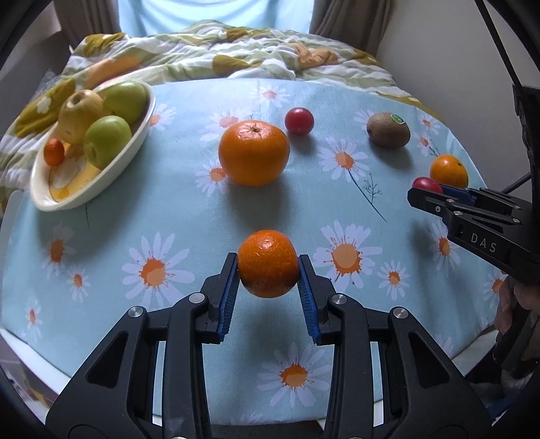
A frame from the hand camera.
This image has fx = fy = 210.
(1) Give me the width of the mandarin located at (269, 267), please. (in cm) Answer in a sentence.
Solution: The true width of the mandarin located at (269, 267) is 3.1 cm.
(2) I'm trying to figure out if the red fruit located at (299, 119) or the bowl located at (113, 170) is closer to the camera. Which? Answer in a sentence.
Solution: In the comparison between the red fruit located at (299, 119) and the bowl located at (113, 170), the closer to the camera is the bowl.
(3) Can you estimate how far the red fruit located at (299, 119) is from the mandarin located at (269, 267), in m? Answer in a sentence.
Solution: Between the mandarin located at (269, 267) and the red fruit located at (299, 119), the distance is 0.157 m.
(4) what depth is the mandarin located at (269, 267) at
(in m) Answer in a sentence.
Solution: The estimated depth of the mandarin located at (269, 267) from the camera is 0.095 m.
